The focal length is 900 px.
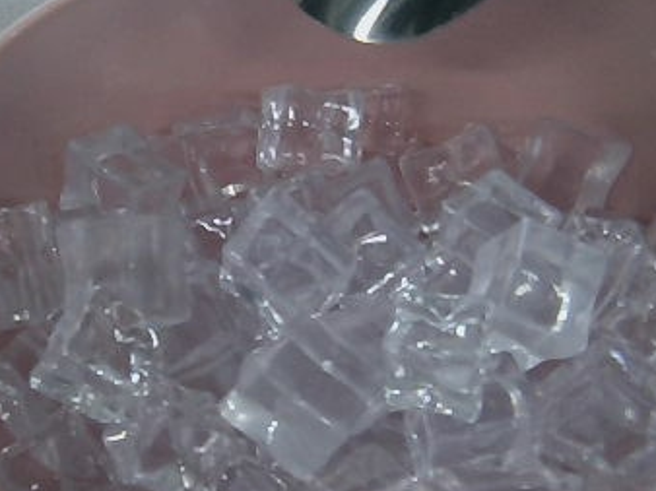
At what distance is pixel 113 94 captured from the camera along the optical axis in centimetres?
23.6

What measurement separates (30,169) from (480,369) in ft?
0.38

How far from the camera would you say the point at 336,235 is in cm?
21.7

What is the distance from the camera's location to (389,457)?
0.18m

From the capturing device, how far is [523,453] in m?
0.18

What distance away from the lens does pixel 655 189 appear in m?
0.24

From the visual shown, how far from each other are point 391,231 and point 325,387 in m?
0.05

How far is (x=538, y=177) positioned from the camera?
0.25 metres

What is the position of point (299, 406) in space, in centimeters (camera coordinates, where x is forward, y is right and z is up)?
(18.4, -0.6, -3.3)

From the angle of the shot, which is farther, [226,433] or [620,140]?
[620,140]

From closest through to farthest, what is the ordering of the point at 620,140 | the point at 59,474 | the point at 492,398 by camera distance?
the point at 59,474 → the point at 492,398 → the point at 620,140

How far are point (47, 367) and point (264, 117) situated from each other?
10.6cm

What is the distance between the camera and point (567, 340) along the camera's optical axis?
198mm

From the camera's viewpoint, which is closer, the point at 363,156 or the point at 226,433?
the point at 226,433

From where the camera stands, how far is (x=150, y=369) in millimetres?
182

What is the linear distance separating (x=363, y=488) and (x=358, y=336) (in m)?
0.03

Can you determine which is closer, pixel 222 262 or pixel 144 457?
pixel 144 457

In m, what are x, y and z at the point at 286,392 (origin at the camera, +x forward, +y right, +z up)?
(0.184, -0.009, -0.030)

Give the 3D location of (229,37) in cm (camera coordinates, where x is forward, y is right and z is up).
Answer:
(24.9, -2.7, 5.7)

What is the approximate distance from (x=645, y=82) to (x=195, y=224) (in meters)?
0.12

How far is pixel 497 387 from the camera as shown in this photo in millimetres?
194

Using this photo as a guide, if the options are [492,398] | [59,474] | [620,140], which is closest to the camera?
[59,474]

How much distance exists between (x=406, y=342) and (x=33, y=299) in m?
0.08
